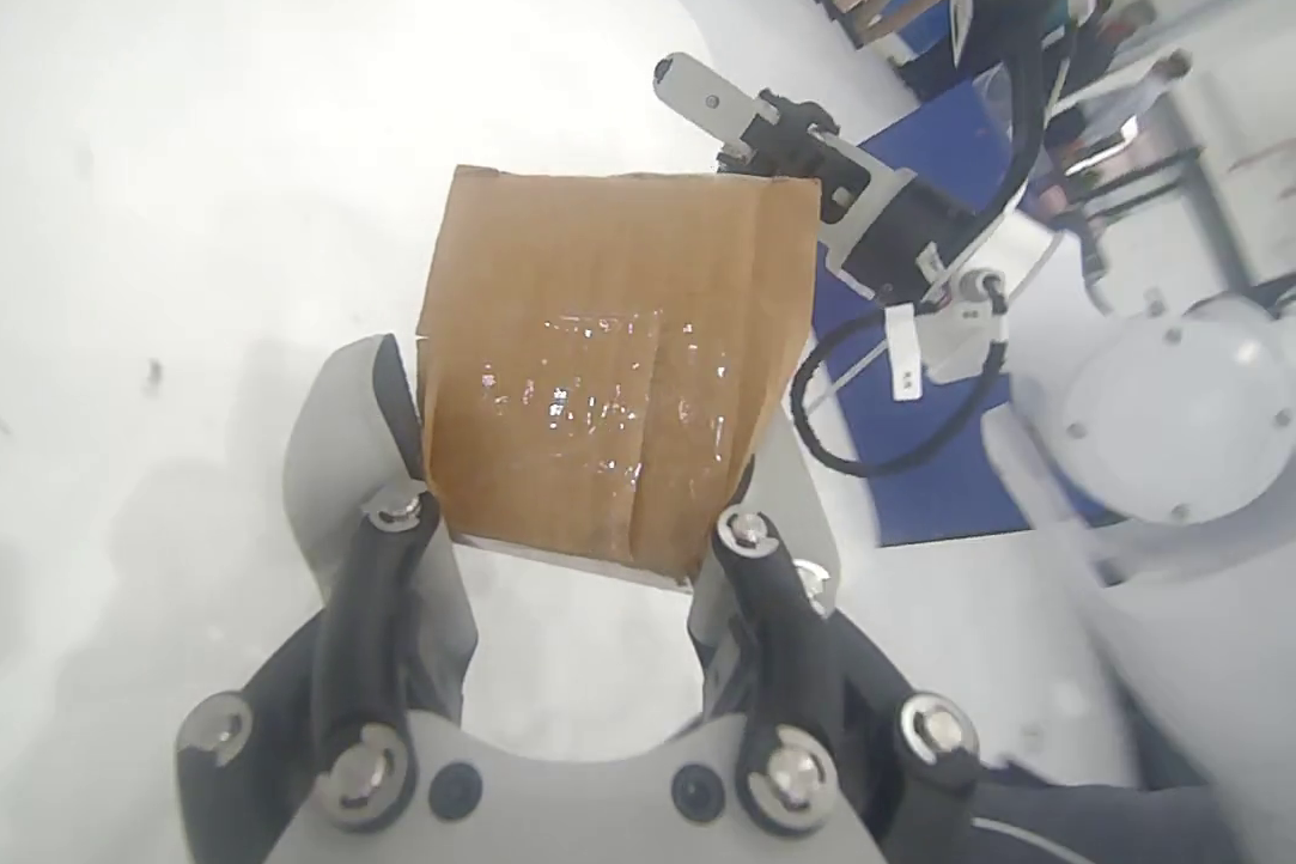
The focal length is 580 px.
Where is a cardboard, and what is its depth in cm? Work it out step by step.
Position in the image: (614, 336)
Edges: (591, 558), (629, 177)
Apparent span = √((629 − 591)² + (558 − 177)²) = 383 px
Physical span ≈ 7.7 cm
Depth = focal length × physical span ÷ apparent span = 580 × 7.7 ÷ 383 = 11.7 cm
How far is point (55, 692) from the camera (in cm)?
15.0
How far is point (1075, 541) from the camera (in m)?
0.228
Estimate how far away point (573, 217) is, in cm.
11.9
